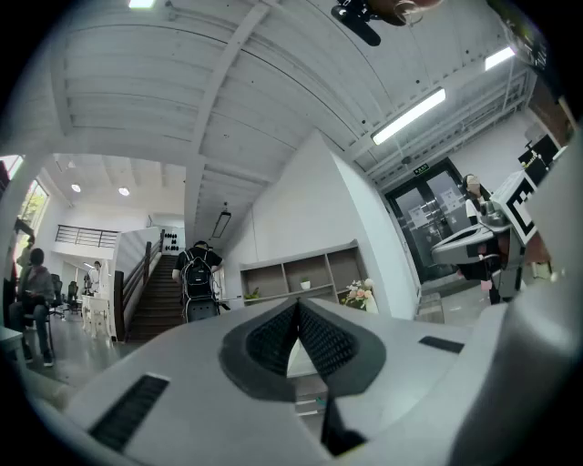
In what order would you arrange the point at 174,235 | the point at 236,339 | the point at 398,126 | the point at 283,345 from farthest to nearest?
the point at 174,235 → the point at 398,126 → the point at 283,345 → the point at 236,339

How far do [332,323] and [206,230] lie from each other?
4.181 m

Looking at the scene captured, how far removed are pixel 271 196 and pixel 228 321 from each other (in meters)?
2.360

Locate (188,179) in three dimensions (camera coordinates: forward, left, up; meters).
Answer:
(1.649, 1.555, 0.750)

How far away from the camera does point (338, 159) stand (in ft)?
4.834

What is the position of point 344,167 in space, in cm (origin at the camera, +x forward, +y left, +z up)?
(149.8, -59.8, 76.3)

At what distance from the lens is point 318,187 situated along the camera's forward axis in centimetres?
148.0

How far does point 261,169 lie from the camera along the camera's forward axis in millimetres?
2017

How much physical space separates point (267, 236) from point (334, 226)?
1.293 metres

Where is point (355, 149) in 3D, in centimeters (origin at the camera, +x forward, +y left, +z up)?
(188.5, -96.7, 128.7)

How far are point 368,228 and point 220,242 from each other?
14.718 ft

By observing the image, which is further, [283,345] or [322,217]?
[322,217]

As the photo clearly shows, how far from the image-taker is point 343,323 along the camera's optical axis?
0.066m

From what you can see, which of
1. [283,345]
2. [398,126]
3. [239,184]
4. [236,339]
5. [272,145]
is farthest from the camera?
[239,184]

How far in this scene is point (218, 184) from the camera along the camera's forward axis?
2.153 m

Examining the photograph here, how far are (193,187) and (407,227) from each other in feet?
14.578

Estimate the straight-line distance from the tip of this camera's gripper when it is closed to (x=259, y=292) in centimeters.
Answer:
101.3

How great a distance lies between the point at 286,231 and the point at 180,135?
187.6cm

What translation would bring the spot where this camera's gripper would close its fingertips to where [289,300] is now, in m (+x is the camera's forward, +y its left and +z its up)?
(-0.008, 0.012, -0.002)

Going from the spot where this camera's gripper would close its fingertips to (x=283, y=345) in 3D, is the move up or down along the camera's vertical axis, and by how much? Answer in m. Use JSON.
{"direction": "down", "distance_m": 0.031}

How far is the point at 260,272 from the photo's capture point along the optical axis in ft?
3.413

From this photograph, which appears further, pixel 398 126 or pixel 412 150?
pixel 412 150

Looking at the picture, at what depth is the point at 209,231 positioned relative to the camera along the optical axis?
11.615ft

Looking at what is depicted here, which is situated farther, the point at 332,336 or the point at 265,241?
the point at 265,241

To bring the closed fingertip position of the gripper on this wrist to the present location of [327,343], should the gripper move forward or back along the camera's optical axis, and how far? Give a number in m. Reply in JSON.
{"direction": "back", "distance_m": 0.041}

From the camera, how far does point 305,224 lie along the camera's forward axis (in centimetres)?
158.2

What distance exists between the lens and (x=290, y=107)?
1287 mm
